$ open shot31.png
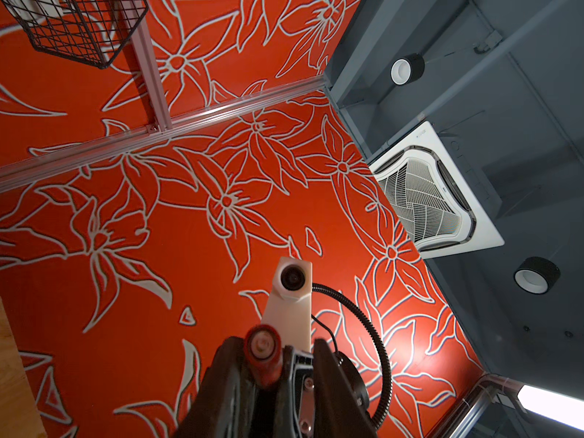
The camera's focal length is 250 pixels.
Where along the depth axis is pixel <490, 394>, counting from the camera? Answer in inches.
28.5 inches
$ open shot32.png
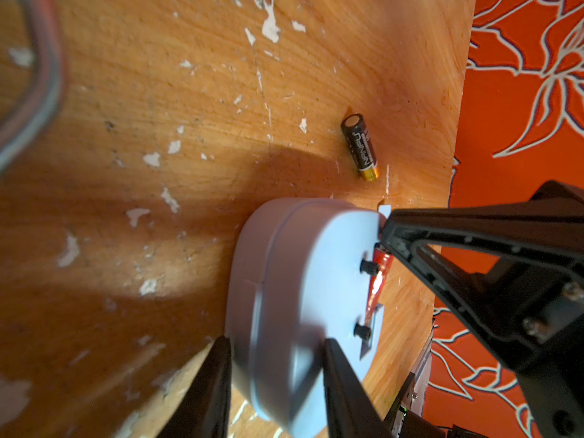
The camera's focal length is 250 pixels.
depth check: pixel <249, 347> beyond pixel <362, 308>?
no
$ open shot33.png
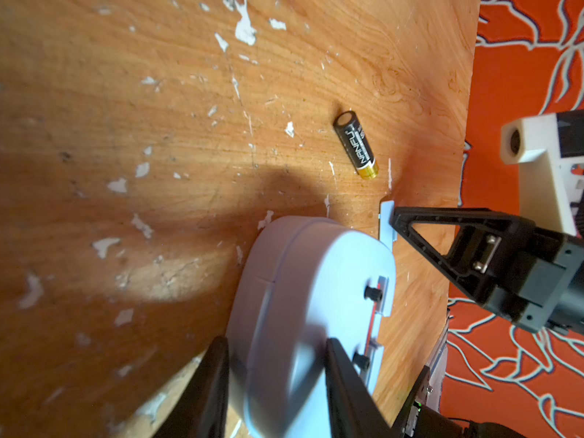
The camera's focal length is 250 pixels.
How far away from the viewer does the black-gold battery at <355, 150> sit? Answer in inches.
6.2 inches
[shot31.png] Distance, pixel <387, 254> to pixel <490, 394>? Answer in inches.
17.7 inches
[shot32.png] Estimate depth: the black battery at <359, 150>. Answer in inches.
6.5 inches
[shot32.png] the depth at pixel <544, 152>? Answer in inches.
19.6 inches
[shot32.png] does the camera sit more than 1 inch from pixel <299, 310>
yes
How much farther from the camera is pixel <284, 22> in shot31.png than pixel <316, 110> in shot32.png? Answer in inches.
17.1 inches
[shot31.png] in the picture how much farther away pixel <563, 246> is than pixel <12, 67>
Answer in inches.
58.8 inches
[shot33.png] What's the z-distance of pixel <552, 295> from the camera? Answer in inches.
6.9 inches
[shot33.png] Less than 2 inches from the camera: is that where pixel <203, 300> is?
no
